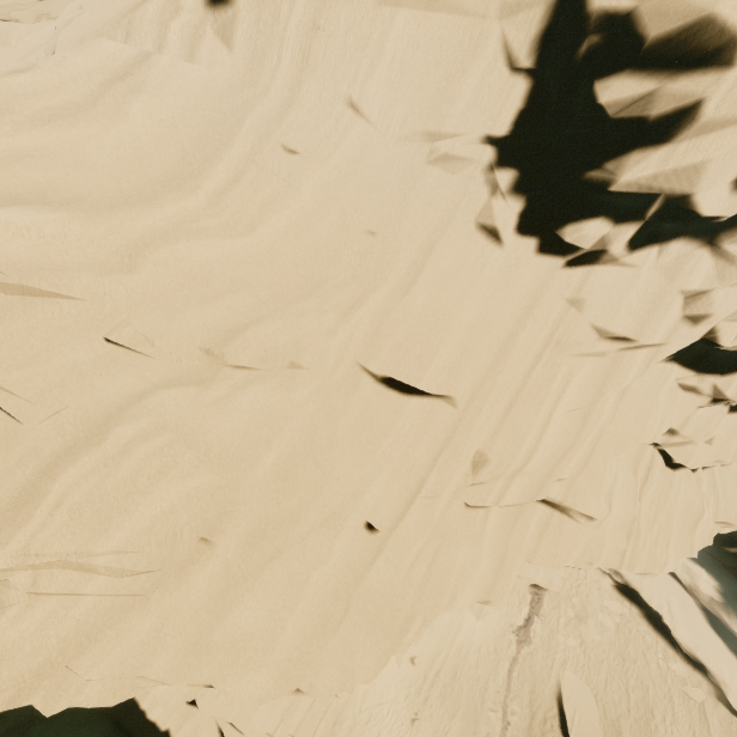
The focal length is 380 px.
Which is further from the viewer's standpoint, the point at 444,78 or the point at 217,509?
the point at 444,78

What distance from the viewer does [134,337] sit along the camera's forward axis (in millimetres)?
5240

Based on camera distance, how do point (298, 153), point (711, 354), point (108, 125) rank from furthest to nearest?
point (711, 354) > point (298, 153) > point (108, 125)

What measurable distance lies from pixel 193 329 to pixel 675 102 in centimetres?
840

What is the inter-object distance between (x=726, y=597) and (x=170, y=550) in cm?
3448

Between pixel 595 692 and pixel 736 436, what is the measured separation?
1743 cm

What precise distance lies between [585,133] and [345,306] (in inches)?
222

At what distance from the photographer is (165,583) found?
17.3 ft

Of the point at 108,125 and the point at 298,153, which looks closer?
the point at 108,125

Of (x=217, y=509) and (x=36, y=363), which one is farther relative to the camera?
(x=217, y=509)

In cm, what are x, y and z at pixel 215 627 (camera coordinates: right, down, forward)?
(-224, 380, 555)

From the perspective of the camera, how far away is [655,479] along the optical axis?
12215mm

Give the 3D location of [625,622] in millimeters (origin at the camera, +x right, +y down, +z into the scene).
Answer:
(15939, 15813, 23772)

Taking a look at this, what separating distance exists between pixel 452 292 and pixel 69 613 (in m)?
8.00

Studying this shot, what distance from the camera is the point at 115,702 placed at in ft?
17.2

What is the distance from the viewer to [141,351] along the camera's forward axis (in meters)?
5.32

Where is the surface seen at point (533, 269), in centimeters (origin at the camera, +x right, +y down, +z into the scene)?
(352, -210, 824)

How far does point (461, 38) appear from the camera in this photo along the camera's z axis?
713cm

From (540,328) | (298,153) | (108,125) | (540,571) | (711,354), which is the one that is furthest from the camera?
(540,571)

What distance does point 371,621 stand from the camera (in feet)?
21.5

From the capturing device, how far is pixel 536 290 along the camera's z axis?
833 cm

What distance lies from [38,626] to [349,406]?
212 inches

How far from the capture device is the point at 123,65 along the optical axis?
18.9ft
